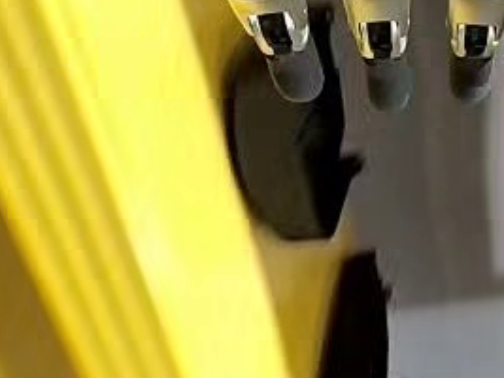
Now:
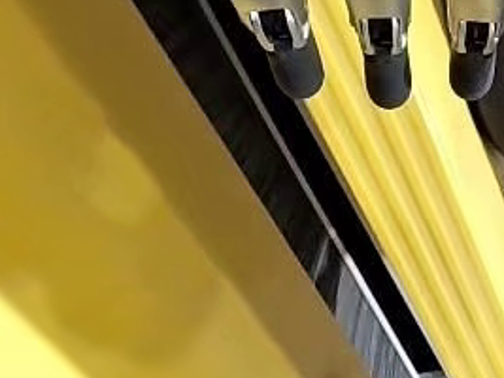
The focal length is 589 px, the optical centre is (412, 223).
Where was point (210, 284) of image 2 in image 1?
out of view
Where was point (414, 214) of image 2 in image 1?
[88, 263]
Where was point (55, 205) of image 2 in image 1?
out of view
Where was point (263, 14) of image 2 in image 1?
on the gripper
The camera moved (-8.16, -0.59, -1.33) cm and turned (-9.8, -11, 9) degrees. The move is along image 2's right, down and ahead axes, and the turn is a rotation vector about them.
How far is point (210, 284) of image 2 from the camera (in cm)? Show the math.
Match in image 1: out of view, so can't triangulate
Depth ≈ 65.6 cm
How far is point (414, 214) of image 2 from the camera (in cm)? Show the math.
Match in image 1: (88, 263)
Lens distortion: small
Corrected for the turn = (88, 263) rotated by (9.8, 11, -9) degrees = (225, 201)
Parallax in x = 225 - 414 = -189 px
Pixels from centre = 225 - 412 = -187 px
Depth = (focal length × move right - pixels from centre × move ahead) / parallax = (589 × (-8.16) - (-187) × (-1.33)) / (-189) = (-4806.24 - 248.71) / (-189) = -5054.95 / (-189) = 26.7 cm
